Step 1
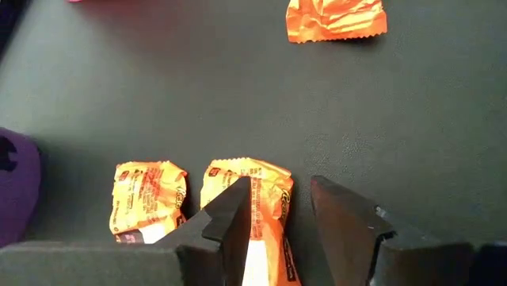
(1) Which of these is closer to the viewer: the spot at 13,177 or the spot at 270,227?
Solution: the spot at 270,227
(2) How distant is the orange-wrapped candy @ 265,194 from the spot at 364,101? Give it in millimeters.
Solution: roughly 70mm
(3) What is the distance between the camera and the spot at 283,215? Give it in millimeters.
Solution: roughly 121mm
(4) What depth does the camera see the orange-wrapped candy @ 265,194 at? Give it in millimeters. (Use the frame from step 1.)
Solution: roughly 121mm
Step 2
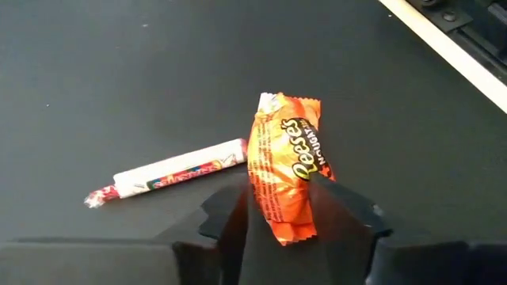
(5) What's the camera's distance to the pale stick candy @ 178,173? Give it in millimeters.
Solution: roughly 127mm
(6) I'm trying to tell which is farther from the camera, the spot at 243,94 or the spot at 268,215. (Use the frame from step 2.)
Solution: the spot at 243,94
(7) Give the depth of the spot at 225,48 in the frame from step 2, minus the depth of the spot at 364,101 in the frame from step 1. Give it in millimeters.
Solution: 37mm
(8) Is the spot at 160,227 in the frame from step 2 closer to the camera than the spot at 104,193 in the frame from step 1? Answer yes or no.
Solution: yes
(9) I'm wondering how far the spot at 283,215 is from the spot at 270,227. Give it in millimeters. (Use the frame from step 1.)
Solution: roughly 9mm
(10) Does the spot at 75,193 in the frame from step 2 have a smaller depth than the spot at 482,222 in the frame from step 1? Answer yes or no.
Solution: no
